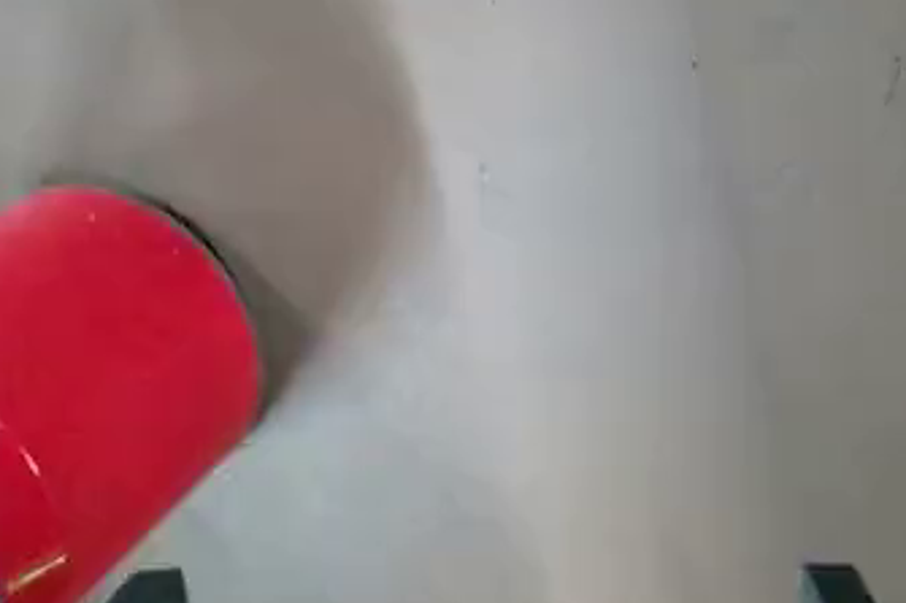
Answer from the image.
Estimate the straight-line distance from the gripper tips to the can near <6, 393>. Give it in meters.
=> Around 0.345 m to the can near <6, 393>.
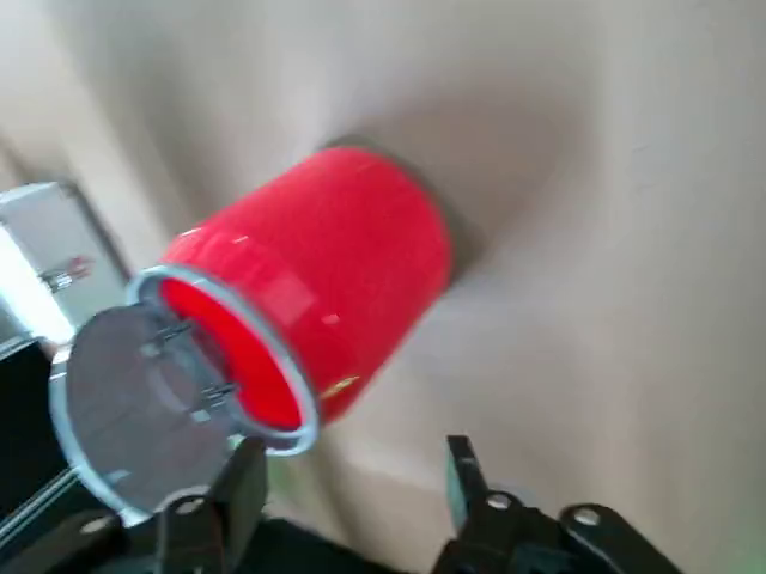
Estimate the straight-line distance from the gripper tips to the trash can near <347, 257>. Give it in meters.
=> Around 0.166 m to the trash can near <347, 257>.
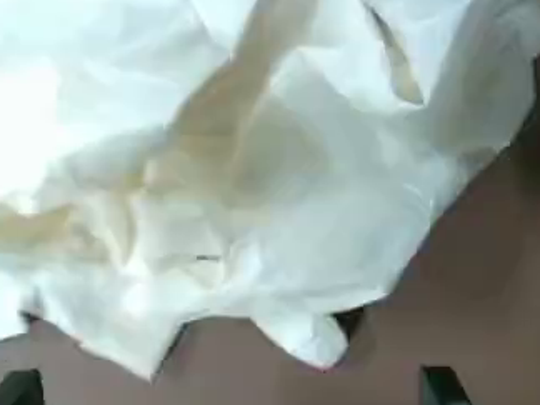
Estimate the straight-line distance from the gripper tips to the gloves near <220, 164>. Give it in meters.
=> Around 0.055 m to the gloves near <220, 164>.
